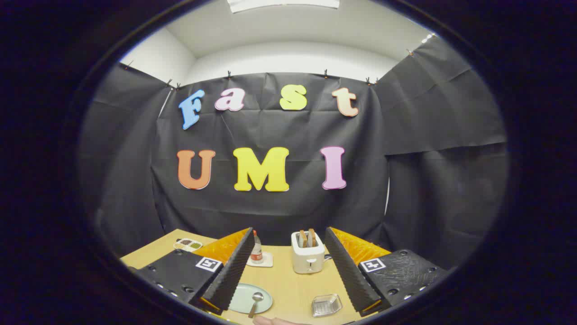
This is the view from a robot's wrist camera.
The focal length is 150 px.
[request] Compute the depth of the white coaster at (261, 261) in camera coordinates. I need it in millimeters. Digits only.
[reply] 532
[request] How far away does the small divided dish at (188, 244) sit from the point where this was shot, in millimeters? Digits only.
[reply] 536
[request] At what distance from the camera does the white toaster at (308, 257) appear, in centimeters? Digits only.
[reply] 44.1
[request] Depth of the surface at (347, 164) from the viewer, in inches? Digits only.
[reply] 35.1
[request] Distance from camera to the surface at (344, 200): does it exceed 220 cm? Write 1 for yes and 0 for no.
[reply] 0
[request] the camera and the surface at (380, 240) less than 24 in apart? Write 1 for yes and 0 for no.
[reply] 0
